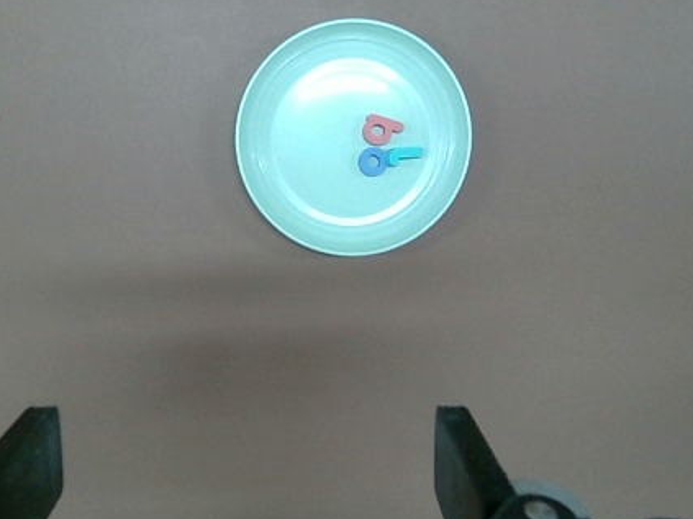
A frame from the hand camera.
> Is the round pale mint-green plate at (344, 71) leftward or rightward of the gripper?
Right
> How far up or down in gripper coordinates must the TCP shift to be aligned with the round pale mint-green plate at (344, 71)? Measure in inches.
Up by 4.8 inches
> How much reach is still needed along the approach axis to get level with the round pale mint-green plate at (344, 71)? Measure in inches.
15.5 inches
